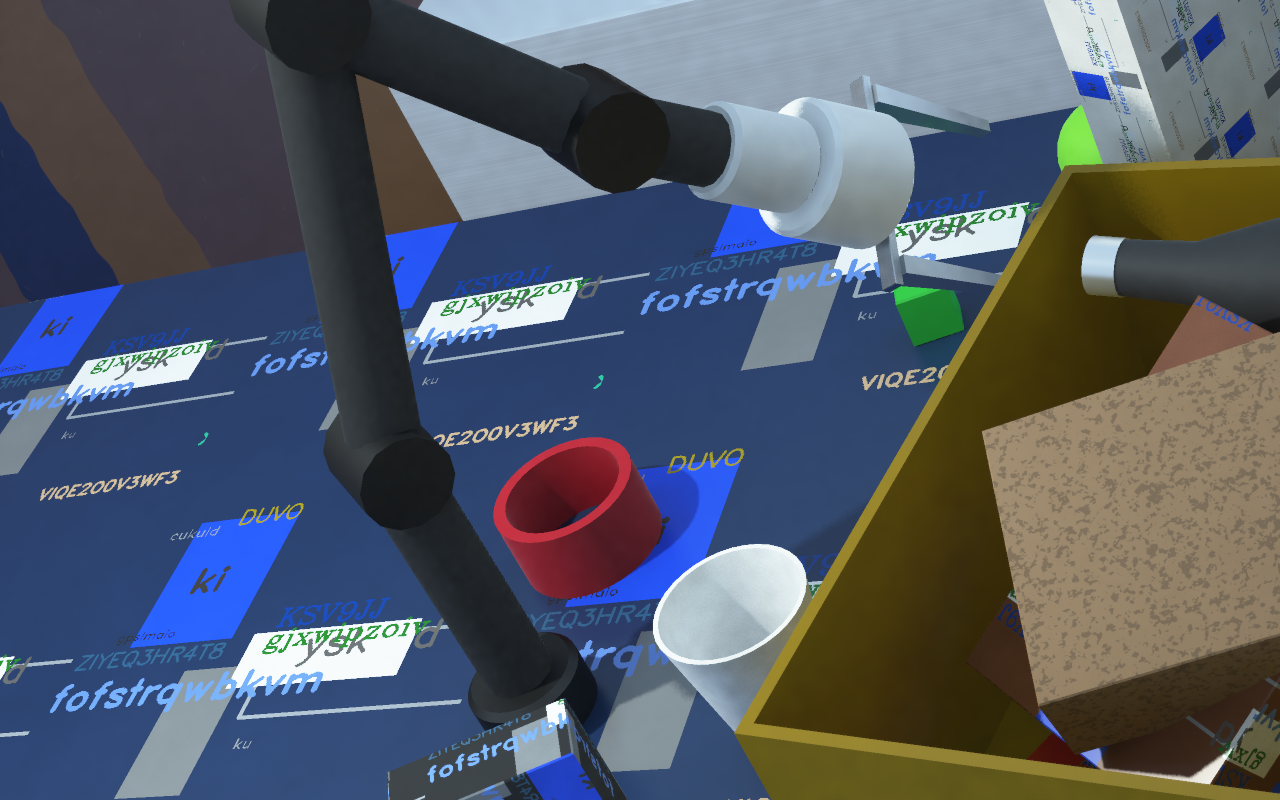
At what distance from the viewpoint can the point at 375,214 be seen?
1176 millimetres

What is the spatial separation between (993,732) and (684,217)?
0.619m

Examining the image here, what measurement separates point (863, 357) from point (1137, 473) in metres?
0.465

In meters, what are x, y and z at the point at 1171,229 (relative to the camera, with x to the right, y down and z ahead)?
(0.280, -0.090, 1.243)

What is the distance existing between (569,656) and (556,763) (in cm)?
27.2

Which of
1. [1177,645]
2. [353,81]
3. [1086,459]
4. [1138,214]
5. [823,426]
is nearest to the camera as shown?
[1177,645]

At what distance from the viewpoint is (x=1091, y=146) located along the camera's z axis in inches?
57.76

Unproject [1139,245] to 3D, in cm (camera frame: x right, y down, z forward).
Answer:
(24.8, -7.7, 117.2)

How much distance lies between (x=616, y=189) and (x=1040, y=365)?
0.239 m

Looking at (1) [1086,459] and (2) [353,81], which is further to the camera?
(2) [353,81]

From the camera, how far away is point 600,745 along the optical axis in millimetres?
1318

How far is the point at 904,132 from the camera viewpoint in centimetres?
128.8

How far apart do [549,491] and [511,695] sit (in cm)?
19.0

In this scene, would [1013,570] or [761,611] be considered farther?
[761,611]

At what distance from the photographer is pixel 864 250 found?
1589mm

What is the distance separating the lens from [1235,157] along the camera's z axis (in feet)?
4.195

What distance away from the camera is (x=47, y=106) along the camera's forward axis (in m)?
3.459

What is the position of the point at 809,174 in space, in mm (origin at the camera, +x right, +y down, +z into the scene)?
(90, -120, 1255)

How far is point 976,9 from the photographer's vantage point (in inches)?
94.73

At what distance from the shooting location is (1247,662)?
98.9cm

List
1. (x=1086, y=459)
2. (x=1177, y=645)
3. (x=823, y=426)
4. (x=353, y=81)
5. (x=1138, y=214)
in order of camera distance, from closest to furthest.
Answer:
(x=1177, y=645) → (x=1086, y=459) → (x=353, y=81) → (x=1138, y=214) → (x=823, y=426)

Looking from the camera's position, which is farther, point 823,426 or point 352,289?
point 823,426

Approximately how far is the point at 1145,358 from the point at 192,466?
29.20 inches
